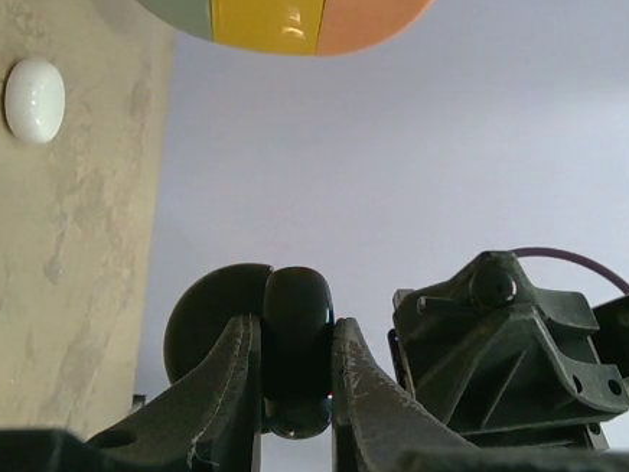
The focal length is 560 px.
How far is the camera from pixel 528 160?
848 mm

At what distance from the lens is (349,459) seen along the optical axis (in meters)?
0.03

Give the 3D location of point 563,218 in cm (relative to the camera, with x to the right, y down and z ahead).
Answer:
(38.8, -2.7, 86.1)

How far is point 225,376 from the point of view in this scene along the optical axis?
10.0 cm

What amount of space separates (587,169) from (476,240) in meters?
0.21

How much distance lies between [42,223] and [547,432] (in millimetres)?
345

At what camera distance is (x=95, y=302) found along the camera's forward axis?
0.56m

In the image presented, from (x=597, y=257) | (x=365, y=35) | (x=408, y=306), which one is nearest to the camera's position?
(x=408, y=306)

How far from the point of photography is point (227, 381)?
0.10 meters

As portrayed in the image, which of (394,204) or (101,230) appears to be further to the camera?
(394,204)

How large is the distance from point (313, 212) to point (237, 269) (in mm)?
654

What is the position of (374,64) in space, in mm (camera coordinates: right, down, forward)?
(87, -250, 813)

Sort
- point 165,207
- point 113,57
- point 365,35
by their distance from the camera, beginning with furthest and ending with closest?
point 165,207, point 113,57, point 365,35

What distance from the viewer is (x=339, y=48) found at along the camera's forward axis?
43.6 centimetres

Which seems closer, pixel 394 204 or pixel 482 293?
pixel 482 293

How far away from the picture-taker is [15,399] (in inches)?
15.32

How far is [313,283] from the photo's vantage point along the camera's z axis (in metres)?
0.14

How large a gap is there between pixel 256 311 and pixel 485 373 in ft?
0.33

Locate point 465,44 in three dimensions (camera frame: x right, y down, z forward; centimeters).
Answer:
(22.4, -28.5, 82.5)

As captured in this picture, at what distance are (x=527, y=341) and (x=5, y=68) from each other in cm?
30.4

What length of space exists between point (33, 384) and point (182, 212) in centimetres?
40.6

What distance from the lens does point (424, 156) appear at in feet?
2.72

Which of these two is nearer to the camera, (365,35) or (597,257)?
(365,35)
